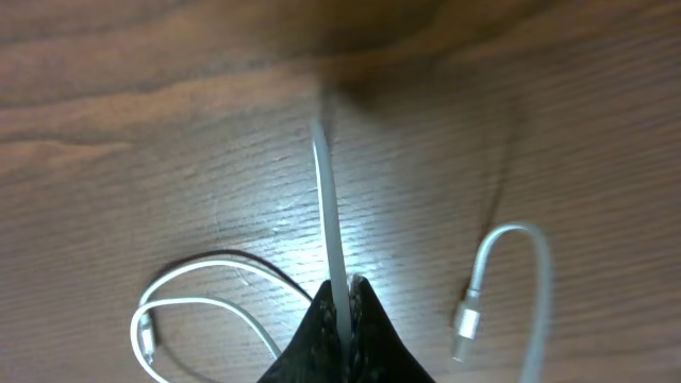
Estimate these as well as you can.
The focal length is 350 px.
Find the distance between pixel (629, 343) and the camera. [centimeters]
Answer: About 17.9 centimeters from the camera.
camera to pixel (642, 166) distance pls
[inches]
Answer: I'd say 5.8 inches.
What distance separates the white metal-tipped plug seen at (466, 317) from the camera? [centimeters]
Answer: I'd estimate 17.8 centimeters.
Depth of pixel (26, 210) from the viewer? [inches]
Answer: It's roughly 6.7 inches from the lens.
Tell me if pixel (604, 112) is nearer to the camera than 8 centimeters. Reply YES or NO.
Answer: NO.
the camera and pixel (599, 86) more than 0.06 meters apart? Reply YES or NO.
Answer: YES.
